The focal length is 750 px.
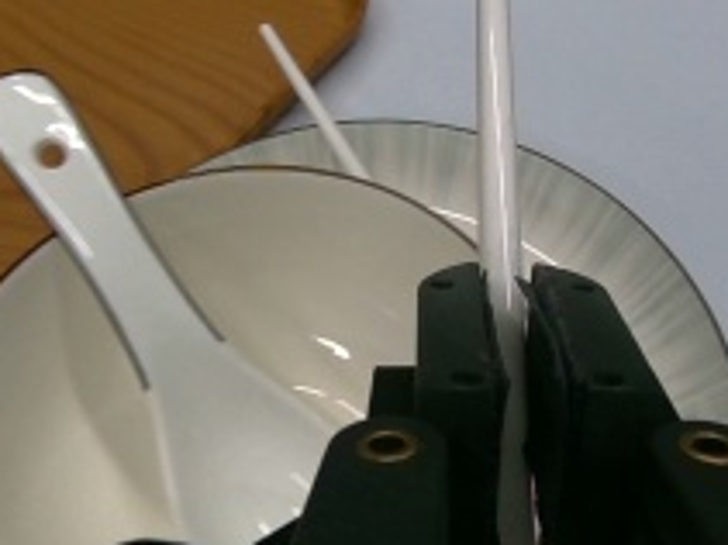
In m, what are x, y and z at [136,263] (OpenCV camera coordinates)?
(-0.046, -0.002, 0.159)

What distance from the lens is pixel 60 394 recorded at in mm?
166

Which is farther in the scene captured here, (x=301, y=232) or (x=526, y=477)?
(x=301, y=232)

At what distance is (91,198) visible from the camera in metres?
0.157

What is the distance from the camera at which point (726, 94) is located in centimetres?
28.1

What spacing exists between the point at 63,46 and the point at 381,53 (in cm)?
11.8

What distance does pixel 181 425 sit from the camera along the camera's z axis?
0.537 feet

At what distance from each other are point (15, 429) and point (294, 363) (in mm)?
62

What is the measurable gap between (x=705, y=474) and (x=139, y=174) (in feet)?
0.747

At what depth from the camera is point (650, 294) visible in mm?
204

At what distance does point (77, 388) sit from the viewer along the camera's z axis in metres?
0.169

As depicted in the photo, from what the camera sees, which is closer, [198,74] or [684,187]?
[684,187]

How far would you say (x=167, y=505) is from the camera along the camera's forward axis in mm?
172

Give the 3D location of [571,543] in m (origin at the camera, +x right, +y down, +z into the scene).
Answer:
(0.022, 0.029, 0.076)

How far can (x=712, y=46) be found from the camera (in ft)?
0.969

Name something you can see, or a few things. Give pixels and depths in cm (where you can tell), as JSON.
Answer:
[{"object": "bowl", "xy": [281, 263], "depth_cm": 17.6}, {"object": "white chopstick", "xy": [495, 94]}, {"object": "plate", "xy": [626, 263], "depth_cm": 21.0}, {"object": "white spoon", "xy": [108, 250], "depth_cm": 15.8}]

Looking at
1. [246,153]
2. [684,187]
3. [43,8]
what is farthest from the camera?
[43,8]

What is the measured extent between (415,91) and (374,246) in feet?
0.432
